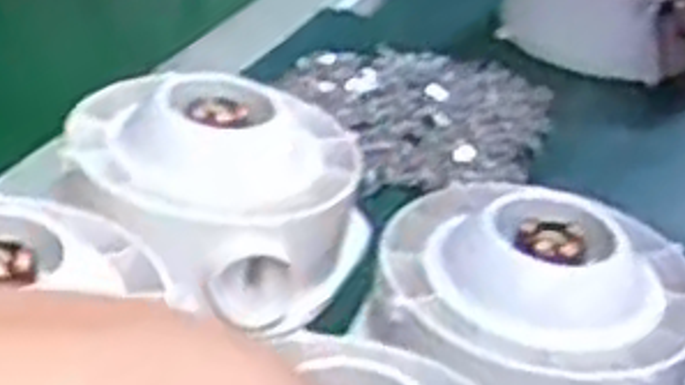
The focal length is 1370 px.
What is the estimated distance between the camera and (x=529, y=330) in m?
0.519

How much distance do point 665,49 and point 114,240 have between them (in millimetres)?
390

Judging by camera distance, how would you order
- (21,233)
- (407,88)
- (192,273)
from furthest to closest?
1. (407,88)
2. (192,273)
3. (21,233)

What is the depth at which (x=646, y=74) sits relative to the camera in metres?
0.803

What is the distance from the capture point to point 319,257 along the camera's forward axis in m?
0.579

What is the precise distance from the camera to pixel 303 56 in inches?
30.67

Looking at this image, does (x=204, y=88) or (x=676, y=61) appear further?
(x=676, y=61)

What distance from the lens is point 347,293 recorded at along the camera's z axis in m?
0.598

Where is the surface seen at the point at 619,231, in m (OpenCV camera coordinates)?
(0.110, 0.016, 0.556)

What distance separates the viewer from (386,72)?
76.6cm

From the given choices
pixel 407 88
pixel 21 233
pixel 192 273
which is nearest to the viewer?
pixel 21 233

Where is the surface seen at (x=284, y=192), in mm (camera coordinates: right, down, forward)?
(-24, 0, 573)

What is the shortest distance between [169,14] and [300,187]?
0.386 meters

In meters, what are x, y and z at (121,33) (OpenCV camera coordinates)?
(-0.160, -0.115, 0.982)

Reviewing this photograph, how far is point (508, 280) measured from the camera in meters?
0.527

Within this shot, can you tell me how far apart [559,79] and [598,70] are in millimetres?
25

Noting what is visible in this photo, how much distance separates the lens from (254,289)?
1.828 ft

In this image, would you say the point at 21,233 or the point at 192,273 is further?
the point at 192,273

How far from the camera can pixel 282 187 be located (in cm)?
57.4

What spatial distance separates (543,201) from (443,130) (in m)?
0.163

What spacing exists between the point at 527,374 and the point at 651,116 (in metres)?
0.325

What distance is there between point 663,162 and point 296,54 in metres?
0.208

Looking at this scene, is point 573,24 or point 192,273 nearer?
point 192,273
